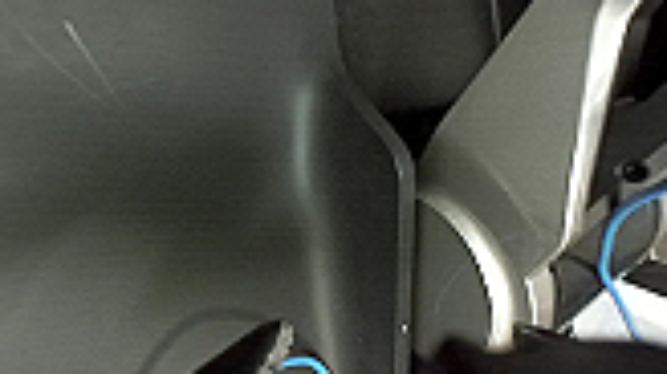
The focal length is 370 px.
Input: How long would a straight line from point (465, 184) to point (290, 30) be, in centimetres? Round it.
Output: Roughly 11cm.
Input: Which of these two is further from the camera: point (465, 184), point (396, 359)?
Output: Point (396, 359).
Input: What's the range from the camera to point (420, 266), in centimetres? Round it.
Output: Roughly 19cm.
Input: Less than 6cm between the lens and point (58, 302)? Yes or no?
Output: No.
